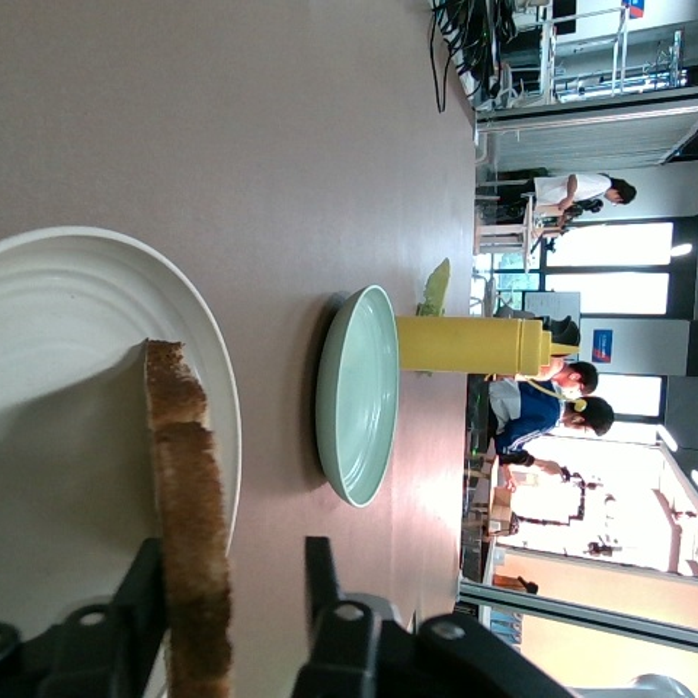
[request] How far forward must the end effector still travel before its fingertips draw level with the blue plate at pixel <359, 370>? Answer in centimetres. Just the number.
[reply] 39.6
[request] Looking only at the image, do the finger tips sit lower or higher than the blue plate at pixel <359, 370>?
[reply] lower
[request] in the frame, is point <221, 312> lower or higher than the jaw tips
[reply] higher
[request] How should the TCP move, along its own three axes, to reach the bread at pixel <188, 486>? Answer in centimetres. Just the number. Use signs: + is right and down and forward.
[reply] (-1.2, -3.1, -1.9)
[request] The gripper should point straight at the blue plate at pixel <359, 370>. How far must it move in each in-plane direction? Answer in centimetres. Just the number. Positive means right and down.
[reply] (9.3, -1.3)
